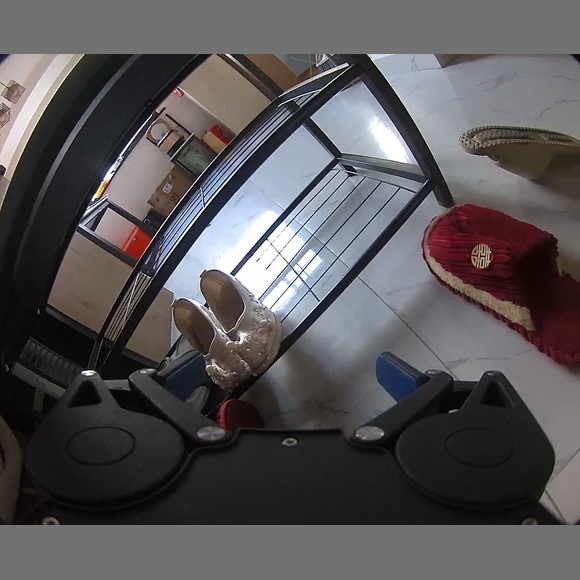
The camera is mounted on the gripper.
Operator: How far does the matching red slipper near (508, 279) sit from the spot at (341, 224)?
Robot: 35.4 cm
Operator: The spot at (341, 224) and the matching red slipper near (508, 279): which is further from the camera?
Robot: the spot at (341, 224)
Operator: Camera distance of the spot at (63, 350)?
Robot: 54.3 cm
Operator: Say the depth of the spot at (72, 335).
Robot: 55.3 cm
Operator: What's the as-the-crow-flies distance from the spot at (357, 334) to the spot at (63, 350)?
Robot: 75.9 cm
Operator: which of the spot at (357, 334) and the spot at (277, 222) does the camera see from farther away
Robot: the spot at (277, 222)
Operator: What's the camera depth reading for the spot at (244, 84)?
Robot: 178.2 cm
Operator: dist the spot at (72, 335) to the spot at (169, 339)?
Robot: 36.2 cm
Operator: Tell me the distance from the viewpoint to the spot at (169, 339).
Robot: 86.7 cm
